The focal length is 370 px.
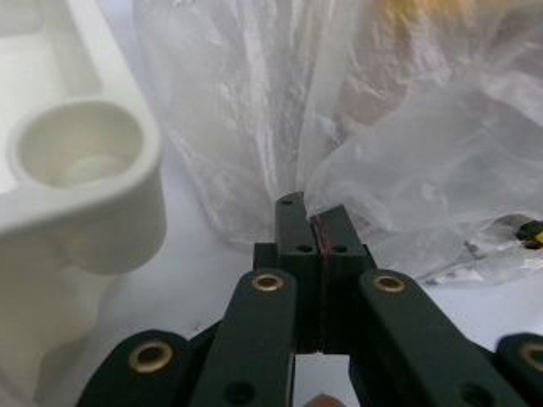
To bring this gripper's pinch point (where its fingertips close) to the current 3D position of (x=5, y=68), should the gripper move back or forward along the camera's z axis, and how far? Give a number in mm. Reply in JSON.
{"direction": "forward", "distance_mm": 40}

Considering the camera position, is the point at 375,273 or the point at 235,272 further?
the point at 235,272

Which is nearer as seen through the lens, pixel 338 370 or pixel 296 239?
pixel 296 239

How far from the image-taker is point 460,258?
12.0 cm

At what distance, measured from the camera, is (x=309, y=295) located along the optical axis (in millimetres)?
79

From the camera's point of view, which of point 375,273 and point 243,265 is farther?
point 243,265

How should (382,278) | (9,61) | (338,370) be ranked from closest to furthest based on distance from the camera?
(382,278) → (338,370) → (9,61)

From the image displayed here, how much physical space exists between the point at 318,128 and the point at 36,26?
154 millimetres

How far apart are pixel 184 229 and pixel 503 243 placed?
113 millimetres

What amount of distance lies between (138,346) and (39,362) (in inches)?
2.33

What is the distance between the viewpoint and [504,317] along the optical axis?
0.120 m

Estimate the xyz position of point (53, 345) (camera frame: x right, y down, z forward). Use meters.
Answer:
(-0.058, 0.038, 0.096)

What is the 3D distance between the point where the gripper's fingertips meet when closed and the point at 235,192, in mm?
24

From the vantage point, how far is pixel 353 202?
0.306ft

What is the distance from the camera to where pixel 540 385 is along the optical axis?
0.050 metres

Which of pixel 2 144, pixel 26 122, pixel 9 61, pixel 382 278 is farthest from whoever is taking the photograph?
pixel 9 61

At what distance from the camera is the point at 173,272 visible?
0.398ft

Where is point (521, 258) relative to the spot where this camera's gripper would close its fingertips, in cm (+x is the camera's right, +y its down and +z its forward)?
(8.2, 1.4, 2.2)

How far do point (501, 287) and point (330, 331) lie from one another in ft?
0.276

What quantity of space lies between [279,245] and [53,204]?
0.049 metres

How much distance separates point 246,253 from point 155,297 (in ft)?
0.107

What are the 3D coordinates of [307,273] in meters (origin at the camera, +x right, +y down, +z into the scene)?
(0.008, 0.015, 0.078)

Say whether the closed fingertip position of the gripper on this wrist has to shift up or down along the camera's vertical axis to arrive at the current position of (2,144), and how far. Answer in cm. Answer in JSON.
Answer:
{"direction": "up", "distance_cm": 2.8}

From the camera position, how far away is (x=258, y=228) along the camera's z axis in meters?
0.112

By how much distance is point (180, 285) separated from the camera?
120 mm

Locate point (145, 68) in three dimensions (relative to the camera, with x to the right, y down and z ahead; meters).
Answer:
(-0.058, -0.062, 0.169)

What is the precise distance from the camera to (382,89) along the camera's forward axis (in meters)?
0.089
